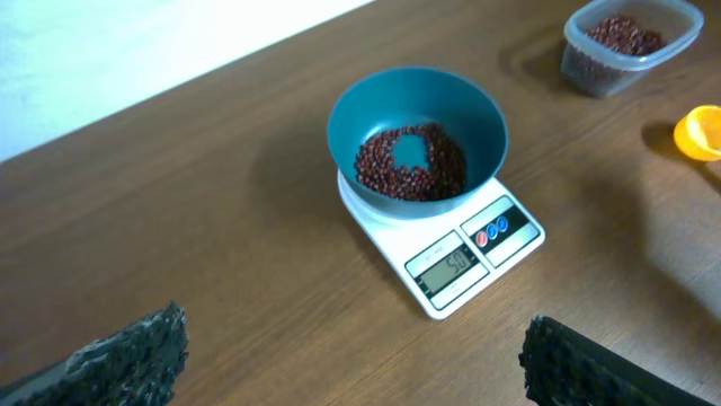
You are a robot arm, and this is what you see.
How far away from the viewer does point [224, 63] sit? Roughly is fine. Answer in a sentence.
It's roughly 22 inches from the lens.
Give the depth of point [109, 359] relative to the camera. Roughly is fine. Tell me briefly.
Roughly 3 inches from the viewpoint.
Which sits closer to the camera, point [33, 81] or point [501, 37], in this frame? Answer in a sentence.
Point [33, 81] is closest.
Identify the one closer to the camera: point [34, 273] or point [695, 354]. Tell me briefly.
Point [695, 354], it seems.
What depth does the camera see point [186, 294] at? Roughly is fine. Tell me briefly.
Close to 15 inches.
